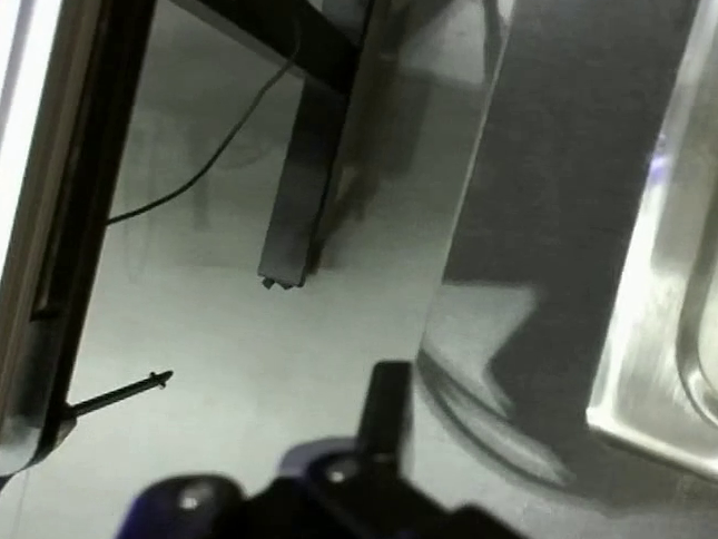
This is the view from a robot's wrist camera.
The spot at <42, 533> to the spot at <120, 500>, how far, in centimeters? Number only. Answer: 13.9
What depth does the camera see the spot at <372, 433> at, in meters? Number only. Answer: 0.127
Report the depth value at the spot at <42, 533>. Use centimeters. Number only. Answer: 133.3
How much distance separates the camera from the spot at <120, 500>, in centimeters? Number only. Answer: 130.0
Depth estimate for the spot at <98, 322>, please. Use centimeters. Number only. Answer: 129.2
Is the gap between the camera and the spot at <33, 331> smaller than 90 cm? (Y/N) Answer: Y
